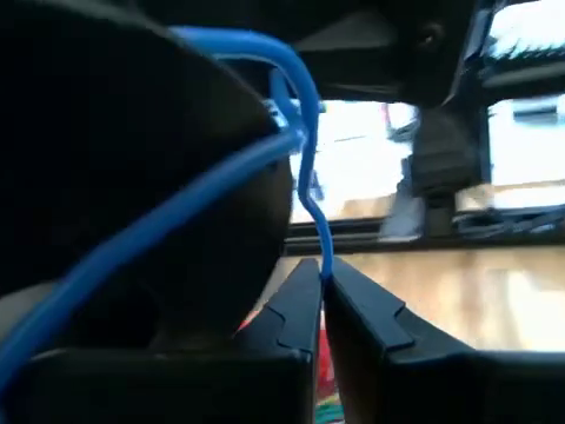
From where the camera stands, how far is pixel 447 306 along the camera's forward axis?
46.1 cm

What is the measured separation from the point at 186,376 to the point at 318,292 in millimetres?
49

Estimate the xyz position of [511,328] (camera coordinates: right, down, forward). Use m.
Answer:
(0.247, 0.125, 0.407)

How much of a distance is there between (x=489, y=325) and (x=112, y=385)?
0.467m

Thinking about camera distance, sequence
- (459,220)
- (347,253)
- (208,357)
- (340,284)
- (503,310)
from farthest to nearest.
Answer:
1. (347,253)
2. (459,220)
3. (503,310)
4. (340,284)
5. (208,357)

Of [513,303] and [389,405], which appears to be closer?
[389,405]

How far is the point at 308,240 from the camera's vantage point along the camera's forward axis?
660 millimetres

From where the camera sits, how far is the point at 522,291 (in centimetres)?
44.6

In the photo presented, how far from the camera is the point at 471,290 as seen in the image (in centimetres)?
47.2

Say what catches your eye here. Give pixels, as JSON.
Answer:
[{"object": "blue cord", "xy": [325, 243]}]

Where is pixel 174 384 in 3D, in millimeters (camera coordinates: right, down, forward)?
(-10, 16, 35)

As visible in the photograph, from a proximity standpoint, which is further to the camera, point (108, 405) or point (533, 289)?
point (533, 289)

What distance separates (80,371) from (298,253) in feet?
2.020

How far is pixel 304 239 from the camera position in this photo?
0.671 m

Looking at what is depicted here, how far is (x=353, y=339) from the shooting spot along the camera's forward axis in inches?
2.88

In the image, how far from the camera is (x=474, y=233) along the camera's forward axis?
540 mm

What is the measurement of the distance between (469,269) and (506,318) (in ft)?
0.316

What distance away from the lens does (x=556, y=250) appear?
1.592 ft
